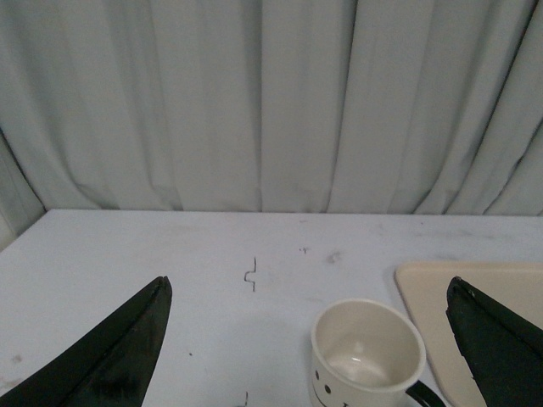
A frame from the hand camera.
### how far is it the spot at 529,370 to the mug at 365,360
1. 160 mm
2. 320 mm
2

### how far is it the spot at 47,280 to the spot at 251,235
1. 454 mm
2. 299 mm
2

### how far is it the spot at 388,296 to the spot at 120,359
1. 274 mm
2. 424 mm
2

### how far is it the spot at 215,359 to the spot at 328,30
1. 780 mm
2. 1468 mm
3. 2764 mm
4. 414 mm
4

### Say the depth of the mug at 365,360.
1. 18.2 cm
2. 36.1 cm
2

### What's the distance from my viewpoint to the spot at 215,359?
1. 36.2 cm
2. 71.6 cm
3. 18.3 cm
1

